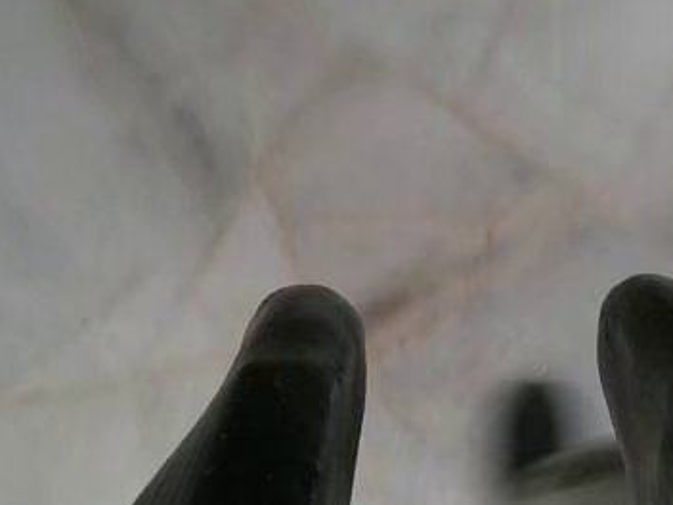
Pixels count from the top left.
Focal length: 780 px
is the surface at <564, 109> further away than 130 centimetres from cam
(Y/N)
N
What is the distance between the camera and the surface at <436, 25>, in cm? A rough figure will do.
65 centimetres
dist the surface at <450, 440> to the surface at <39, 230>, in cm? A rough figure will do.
39 centimetres
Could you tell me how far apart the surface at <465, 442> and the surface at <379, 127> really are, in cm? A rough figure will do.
27 centimetres
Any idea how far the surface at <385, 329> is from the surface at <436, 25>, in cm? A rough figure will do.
26 centimetres
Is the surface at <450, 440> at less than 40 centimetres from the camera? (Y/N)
N
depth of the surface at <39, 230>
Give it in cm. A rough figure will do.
70 centimetres
